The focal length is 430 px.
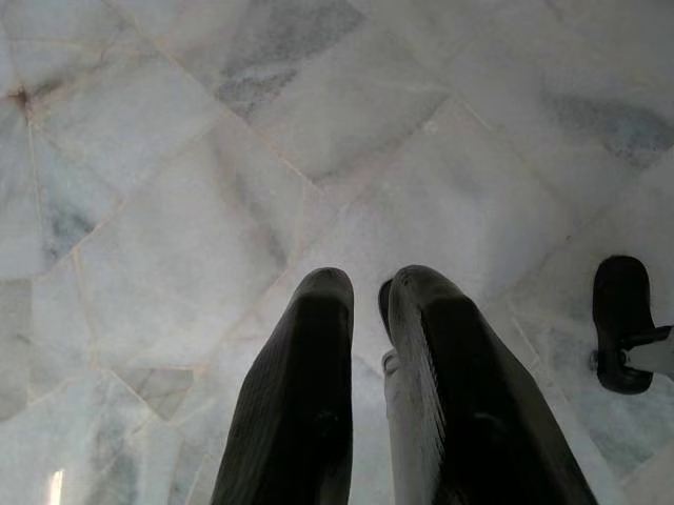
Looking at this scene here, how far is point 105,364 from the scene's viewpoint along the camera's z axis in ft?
2.347

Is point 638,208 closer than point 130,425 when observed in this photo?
Yes

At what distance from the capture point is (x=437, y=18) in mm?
652

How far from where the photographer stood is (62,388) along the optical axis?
0.726 metres

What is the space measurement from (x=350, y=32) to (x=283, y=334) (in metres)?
0.700

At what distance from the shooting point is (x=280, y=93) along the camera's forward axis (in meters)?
0.683

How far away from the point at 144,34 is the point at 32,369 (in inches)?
23.93

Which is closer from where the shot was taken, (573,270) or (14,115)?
(573,270)

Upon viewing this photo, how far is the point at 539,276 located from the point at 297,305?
64.3 centimetres

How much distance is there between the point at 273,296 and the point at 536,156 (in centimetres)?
45.9

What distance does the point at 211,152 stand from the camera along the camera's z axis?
696 mm

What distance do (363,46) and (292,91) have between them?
132 millimetres

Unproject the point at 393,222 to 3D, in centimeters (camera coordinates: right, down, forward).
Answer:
(8.2, -4.3, 66.2)

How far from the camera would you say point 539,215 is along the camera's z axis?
2.095 ft

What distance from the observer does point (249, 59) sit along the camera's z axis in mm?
689

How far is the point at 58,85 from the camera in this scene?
73.1 cm

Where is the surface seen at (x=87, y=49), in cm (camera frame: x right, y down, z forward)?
(-43.3, -34.4, 72.5)

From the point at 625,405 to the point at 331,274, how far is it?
2.362 ft

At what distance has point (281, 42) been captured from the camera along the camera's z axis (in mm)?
682

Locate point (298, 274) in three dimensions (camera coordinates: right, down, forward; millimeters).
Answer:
(-67, 37, 678)

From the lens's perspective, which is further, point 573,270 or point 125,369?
point 125,369
